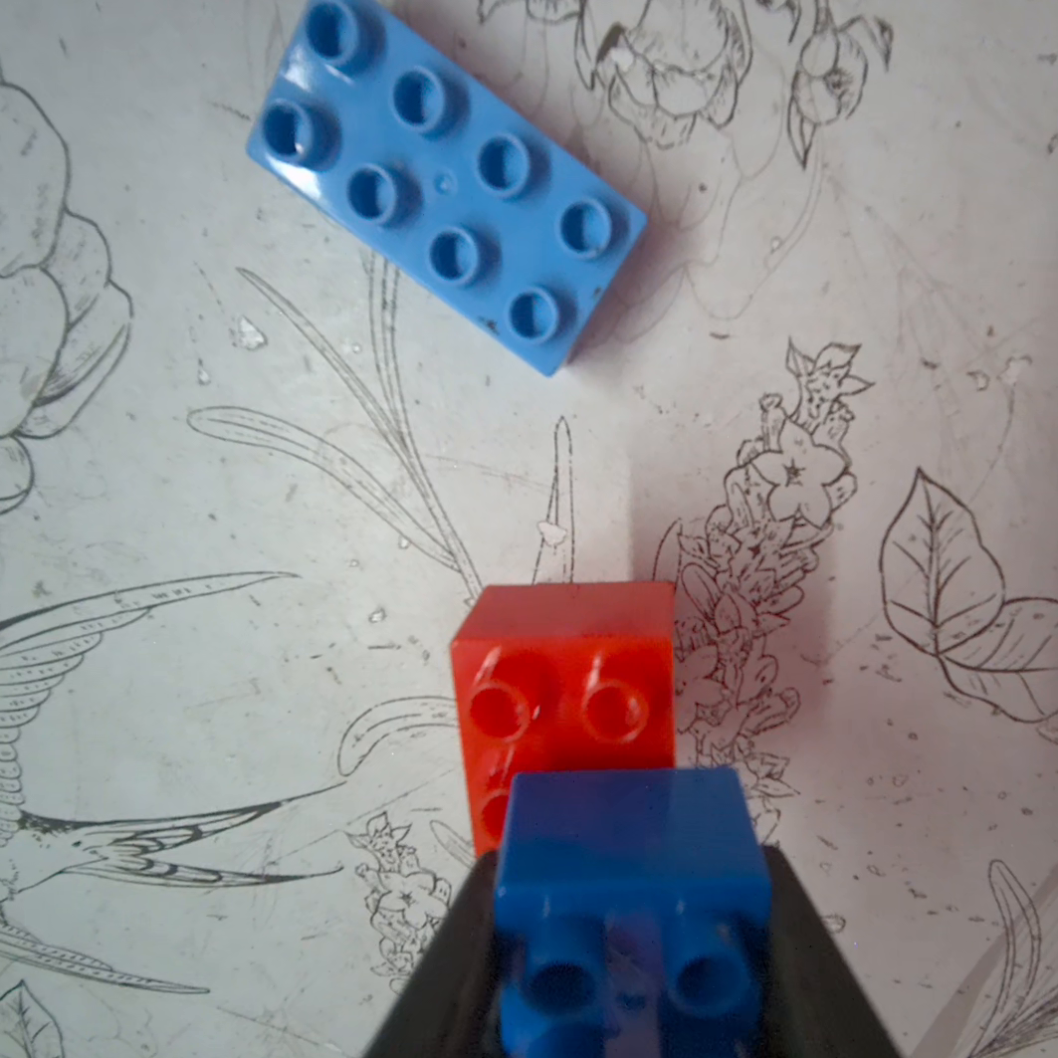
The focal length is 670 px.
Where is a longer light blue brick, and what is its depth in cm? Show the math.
Pixel: (442, 173)
Opposite edges: (378, 253), (496, 97)
Size in pixels = √((496 - 378)² + (253 - 97)²) = 196 px
Actual size ≈ 3.2 cm
Distance from the camera = focal length · actual size / size in pixels = 670 · 3.2 / 196 = 10.9 cm
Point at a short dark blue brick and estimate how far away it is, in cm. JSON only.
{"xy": [624, 857], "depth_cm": 8.0}
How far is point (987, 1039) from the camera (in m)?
0.18
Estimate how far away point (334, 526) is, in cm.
15.3
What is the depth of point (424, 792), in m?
0.17
